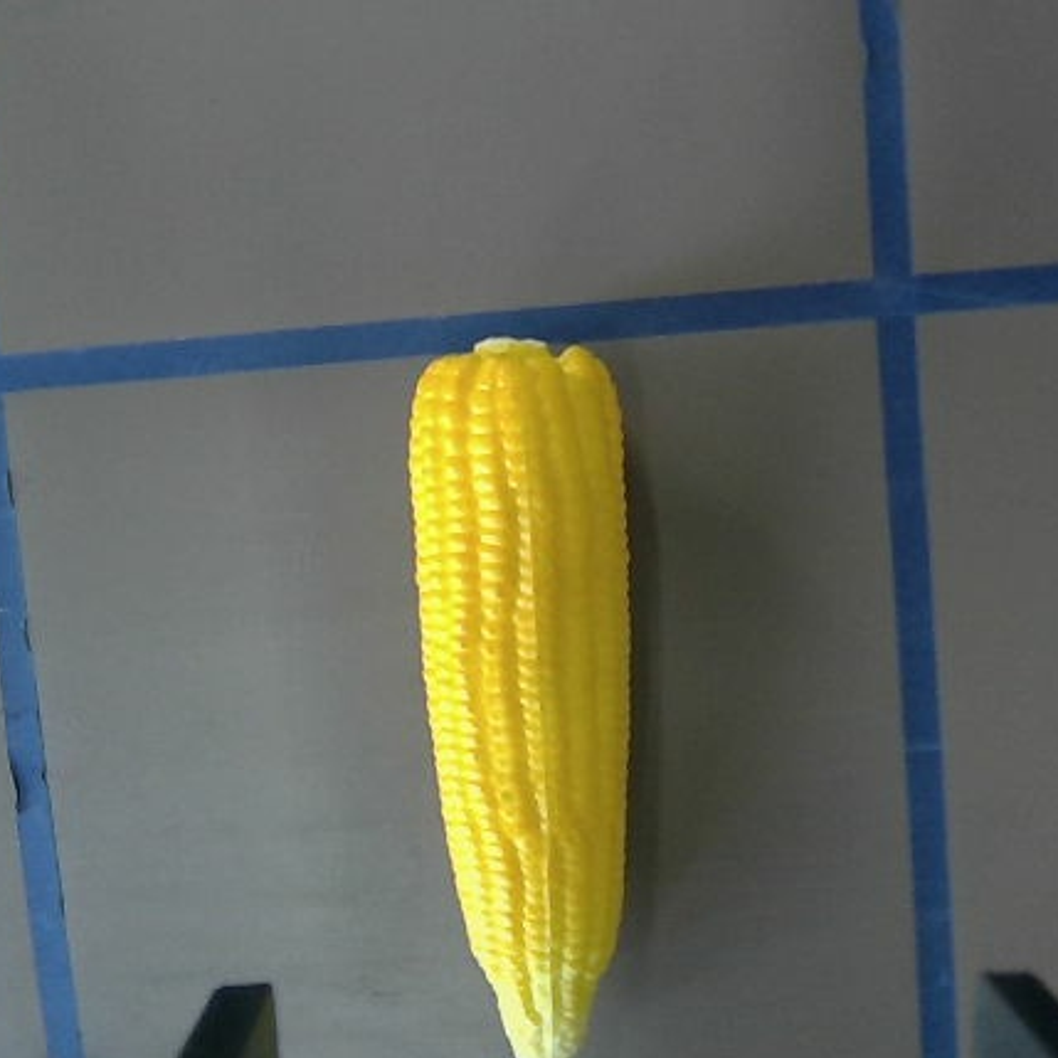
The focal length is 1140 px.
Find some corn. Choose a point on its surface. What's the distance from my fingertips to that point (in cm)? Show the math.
Where the fingertips would meet: pixel (615, 1005), depth ≈ 16.0 cm
Corn: pixel (516, 442), depth ≈ 25.9 cm
Ahead = object depth − fingertip depth = 25.9 − 16.0 = 9.9 cm
Right of the fingertips ≈ -1.5 cm
Down from the fingertips ≈ -9.2 cm
Straight-line distance = √(ahead² + right² + down²) = √(9.9² + (-1.5)² + (-9.2)²) = 13.6 cm
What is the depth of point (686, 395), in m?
0.295
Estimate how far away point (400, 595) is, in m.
0.305
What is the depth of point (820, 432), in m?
0.294
